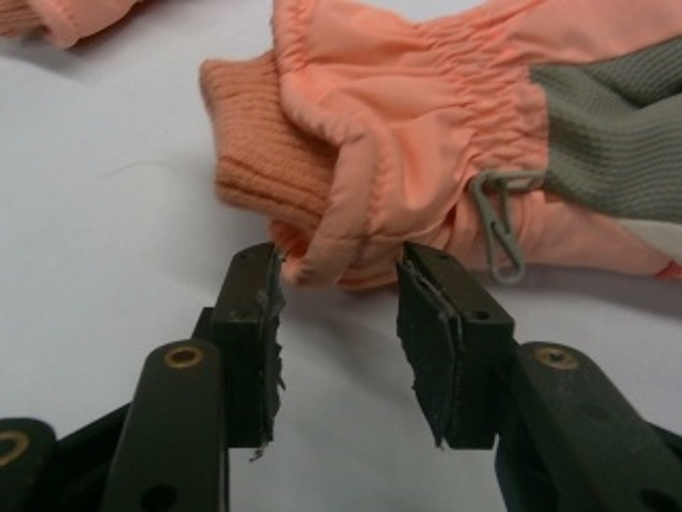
### Nearer to camera: the surface at (425, 107), or the surface at (614, 357)? Reply in plain English.
The surface at (425, 107) is the nearer one.

### Is the camera more than 140 millimetres away from the surface at (248, 412)? Return a boolean.
false

### Distance of the surface at (401, 144) from the lens? Reply in plain English.
101 millimetres from the camera.

### How far away does the surface at (644, 52) sit from the point where this was shot? Reply in plain English.
Approximately 119 millimetres.

### How far does the camera sit from the surface at (58, 73)? Reply in plain English.
About 192 millimetres from the camera.

### Is the surface at (37, 310) out past 200 millimetres from the camera? Return a boolean.
false

